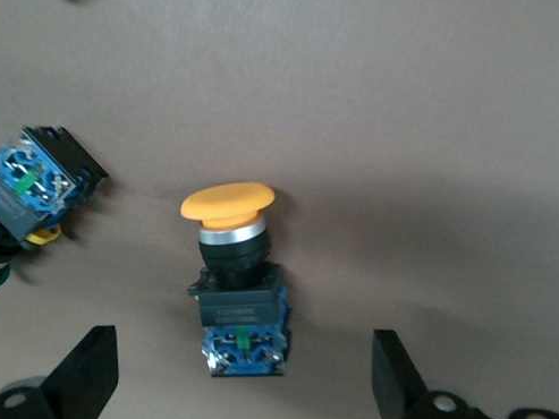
I want to touch the yellow button seen at x=233, y=205. How should I move, in my own frame? No need to be exact.
0.01 meters left / 0.05 meters up / 0.01 meters forward
